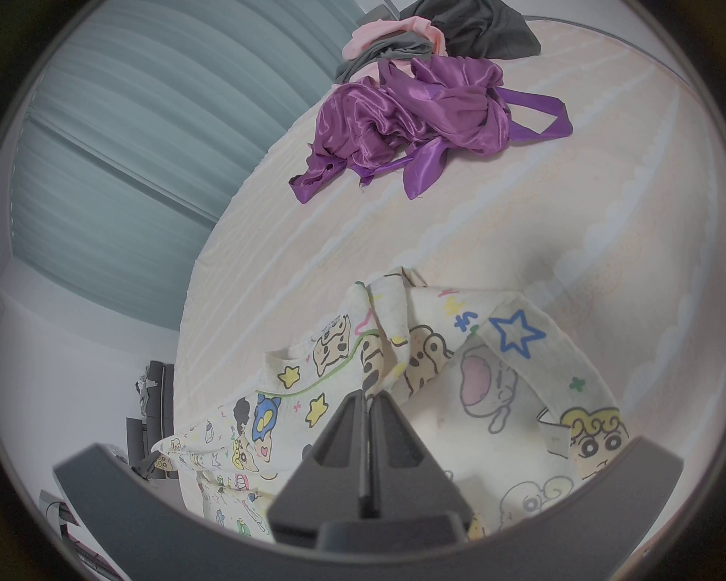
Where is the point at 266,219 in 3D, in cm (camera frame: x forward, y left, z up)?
(37.5, 20.3, 15.0)

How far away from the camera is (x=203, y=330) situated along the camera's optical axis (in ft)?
1.417

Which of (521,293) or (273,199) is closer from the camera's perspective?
(521,293)

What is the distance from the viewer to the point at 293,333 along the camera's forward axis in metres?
0.191

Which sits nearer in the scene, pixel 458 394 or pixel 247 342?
pixel 458 394

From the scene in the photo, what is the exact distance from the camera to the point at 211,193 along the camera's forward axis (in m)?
1.067

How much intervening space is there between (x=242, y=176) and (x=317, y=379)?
1488 millimetres

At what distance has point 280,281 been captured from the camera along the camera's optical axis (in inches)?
9.62

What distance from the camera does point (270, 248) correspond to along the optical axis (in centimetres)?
30.3

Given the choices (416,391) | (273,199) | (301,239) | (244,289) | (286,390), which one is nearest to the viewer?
(416,391)

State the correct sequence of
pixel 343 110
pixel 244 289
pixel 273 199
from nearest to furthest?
pixel 343 110 < pixel 244 289 < pixel 273 199

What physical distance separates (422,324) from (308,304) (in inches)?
4.97

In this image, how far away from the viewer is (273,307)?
23.4cm

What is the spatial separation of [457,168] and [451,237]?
0.238ft

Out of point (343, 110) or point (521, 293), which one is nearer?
point (521, 293)

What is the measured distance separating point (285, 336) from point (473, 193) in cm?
22.0

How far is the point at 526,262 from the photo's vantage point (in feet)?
0.310

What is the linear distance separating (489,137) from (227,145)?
146.7cm

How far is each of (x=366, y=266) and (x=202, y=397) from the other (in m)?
0.470

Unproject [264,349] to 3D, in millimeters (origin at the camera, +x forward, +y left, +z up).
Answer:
(217, 118, -71)

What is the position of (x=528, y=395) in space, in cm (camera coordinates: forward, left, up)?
(7.3, -8.5, -5.3)

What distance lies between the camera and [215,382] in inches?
11.51

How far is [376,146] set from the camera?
17.2 cm
